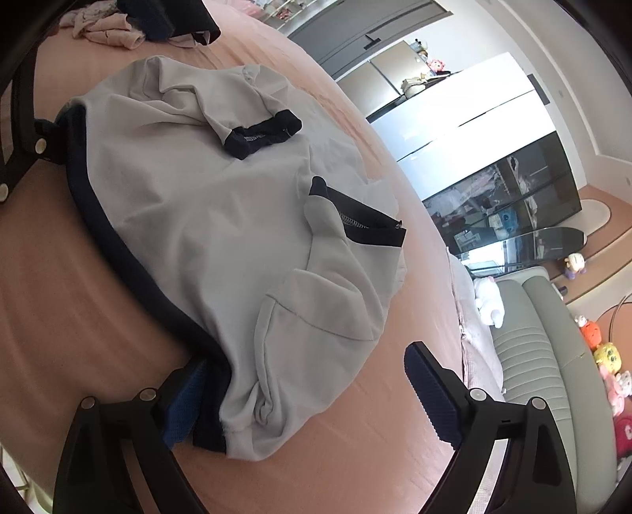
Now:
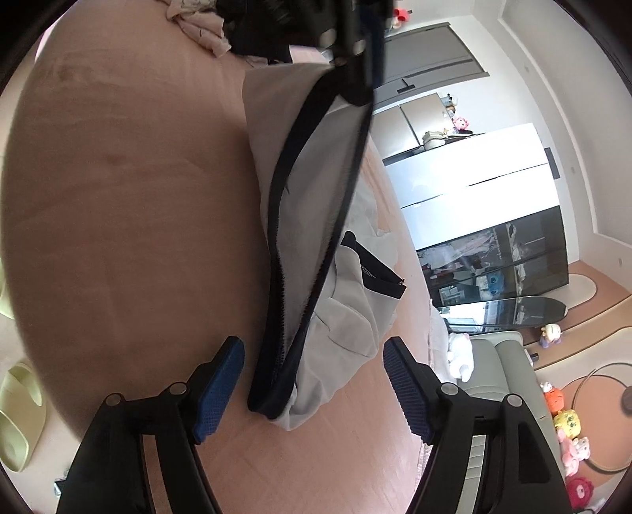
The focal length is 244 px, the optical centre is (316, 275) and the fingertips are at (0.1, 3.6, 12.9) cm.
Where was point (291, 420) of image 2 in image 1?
[259, 448]
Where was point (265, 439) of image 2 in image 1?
[227, 471]
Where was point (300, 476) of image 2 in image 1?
[294, 502]
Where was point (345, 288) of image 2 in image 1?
[325, 249]
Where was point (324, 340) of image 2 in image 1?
[306, 331]
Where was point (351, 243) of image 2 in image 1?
[321, 190]
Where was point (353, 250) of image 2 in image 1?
[325, 197]
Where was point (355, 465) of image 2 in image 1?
[381, 465]
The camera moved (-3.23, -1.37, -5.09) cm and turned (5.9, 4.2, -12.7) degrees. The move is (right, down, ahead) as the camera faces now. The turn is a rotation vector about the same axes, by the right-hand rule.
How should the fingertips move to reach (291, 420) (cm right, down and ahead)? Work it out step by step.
Same point in image 1: (259, 448)
Lens distortion: too large to triangulate
Depth: about 12.6 cm
Right of the camera: about -1.5 cm
Down from the camera: about 8.6 cm
From the fingertips = (right, down, depth) - fingertips = (-1.5, 8.6, 12.6) - (0.1, 3.6, 12.9) = (-1.6, 5.0, -0.3) cm
Between the fingers? no
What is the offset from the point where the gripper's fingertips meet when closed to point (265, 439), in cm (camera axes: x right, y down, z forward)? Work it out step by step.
Same point in image 1: (227, 471)
Lens distortion: too large to triangulate
Depth: about 11.4 cm
Right of the camera: about -2.9 cm
Down from the camera: about 9.3 cm
From the fingertips = (right, down, depth) - fingertips = (-2.9, 9.3, 11.4) - (0.1, 3.6, 12.9) = (-3.0, 5.7, -1.5) cm
Between the fingers? no
